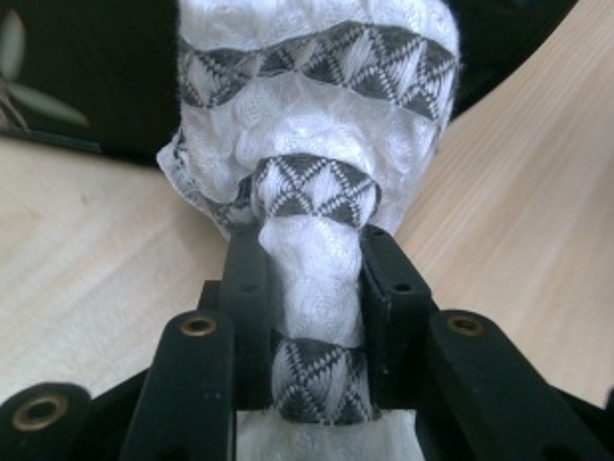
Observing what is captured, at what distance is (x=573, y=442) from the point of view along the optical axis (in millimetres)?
50

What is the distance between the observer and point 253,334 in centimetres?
6.9

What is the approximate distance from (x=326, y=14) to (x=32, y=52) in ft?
0.244

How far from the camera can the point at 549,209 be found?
0.180m

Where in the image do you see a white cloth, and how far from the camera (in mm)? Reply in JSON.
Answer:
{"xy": [312, 120], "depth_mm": 79}

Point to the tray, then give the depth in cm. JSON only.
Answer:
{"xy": [84, 72], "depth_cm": 10.2}

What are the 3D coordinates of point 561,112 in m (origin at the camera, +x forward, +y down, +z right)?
(0.210, -0.055, 0.117)

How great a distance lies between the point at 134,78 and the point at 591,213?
181mm

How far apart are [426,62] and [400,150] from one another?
16 mm

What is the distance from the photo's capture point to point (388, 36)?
7.3 centimetres

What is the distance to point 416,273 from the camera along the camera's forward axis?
78mm

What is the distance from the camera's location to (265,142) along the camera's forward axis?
81mm

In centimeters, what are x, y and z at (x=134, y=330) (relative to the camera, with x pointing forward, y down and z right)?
(11.3, 2.7, -4.7)

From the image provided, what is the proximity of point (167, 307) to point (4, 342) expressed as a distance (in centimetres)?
4.1

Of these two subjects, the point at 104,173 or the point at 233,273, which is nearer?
the point at 233,273

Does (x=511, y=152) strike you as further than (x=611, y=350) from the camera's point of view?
Yes

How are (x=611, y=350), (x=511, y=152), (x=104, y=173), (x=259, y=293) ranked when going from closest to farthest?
(x=259, y=293) → (x=104, y=173) → (x=611, y=350) → (x=511, y=152)

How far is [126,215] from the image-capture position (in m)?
0.126

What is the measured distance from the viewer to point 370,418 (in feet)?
0.257
